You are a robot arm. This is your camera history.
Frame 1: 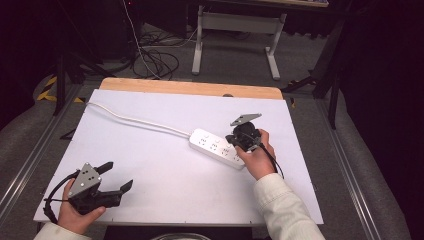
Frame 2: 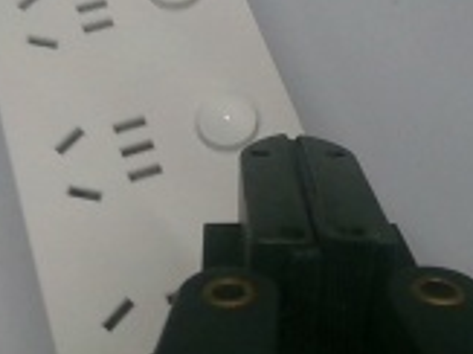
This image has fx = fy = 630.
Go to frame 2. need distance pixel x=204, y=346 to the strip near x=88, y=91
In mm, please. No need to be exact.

98 millimetres.

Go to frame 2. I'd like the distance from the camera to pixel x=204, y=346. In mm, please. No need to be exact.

64 millimetres.

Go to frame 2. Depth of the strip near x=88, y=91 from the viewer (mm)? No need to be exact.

148 millimetres.

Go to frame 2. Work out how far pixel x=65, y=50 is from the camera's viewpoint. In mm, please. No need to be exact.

152 millimetres.

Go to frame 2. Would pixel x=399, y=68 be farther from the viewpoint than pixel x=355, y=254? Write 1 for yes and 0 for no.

1

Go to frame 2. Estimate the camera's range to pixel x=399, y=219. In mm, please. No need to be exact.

175 millimetres.

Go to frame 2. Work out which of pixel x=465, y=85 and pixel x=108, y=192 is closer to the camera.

Pixel x=108, y=192.

